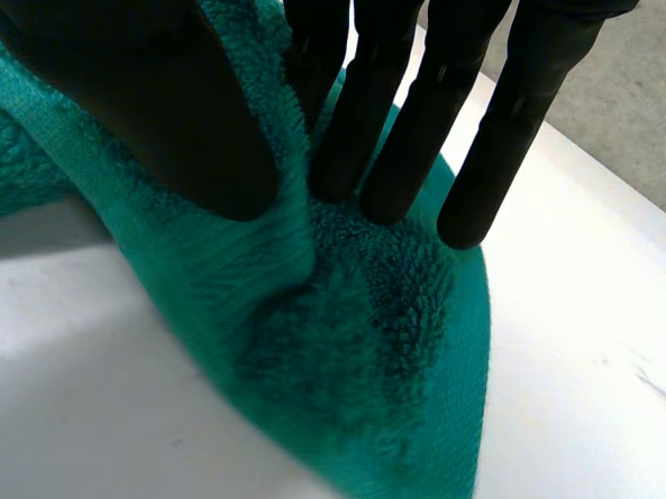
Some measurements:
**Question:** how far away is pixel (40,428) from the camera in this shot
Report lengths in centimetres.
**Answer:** 8.7

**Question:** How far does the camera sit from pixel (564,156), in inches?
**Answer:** 17.6

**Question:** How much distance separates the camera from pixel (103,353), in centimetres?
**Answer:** 10.0

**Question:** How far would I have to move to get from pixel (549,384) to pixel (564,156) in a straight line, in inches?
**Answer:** 13.8

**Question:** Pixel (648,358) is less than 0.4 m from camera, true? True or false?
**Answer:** true

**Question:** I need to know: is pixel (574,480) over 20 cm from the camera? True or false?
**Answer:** false

